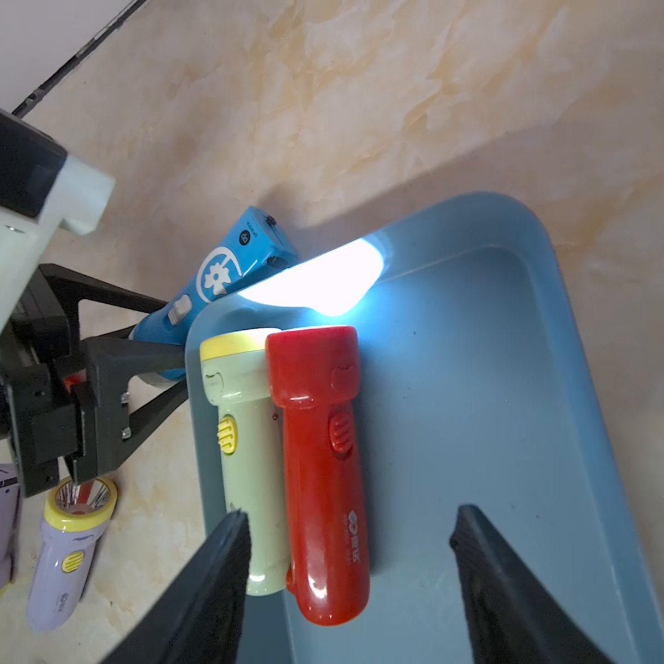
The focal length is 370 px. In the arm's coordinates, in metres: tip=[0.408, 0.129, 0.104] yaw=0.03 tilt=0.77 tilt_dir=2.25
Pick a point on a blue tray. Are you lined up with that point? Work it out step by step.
Blue tray: pixel (478, 413)
Where the gripper would land if it went straight down: (455, 459)
Gap right in the image ≈ 0.011 m
Gap up in the image ≈ 0.021 m
Image right, in the arm's axes = (cos(yaw), sin(yaw)) = (cos(0.03), sin(0.03)) = (1.000, 0.030)
Image up, in the arm's axes = (-sin(yaw), cos(yaw)) = (-0.030, 1.000)
Move = gap right × image right + gap up × image up = 0.011 × (1.000, 0.030) + 0.021 × (-0.030, 1.000) = (0.010, 0.021) m
New position = tip + move = (0.408, 0.129) + (0.010, 0.021) = (0.418, 0.150) m
Distance to move = √(0.010² + 0.021²) = 0.023 m
Lined up (within 0.02 m)? 0.023 ≥ 0.02, so no
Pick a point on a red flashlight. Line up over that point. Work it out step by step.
Red flashlight: pixel (312, 358)
Where the gripper would land if it went straight down: (455, 459)
Gap right in the image ≈ -0.052 m
Gap up in the image ≈ 0.044 m
Image right, in the arm's axes = (cos(yaw), sin(yaw)) = (cos(0.03), sin(0.03)) = (1.000, 0.030)
Image up, in the arm's axes = (-sin(yaw), cos(yaw)) = (-0.030, 1.000)
Move = gap right × image right + gap up × image up = -0.052 × (1.000, 0.030) + 0.044 × (-0.030, 1.000) = (-0.053, 0.042) m
New position = tip + move = (0.408, 0.129) + (-0.053, 0.042) = (0.355, 0.171) m
Distance to move = √((-0.053)² + 0.042²) = 0.068 m
Lined up to begin with (within 0.02 m)? 0.068 ≥ 0.02, so no
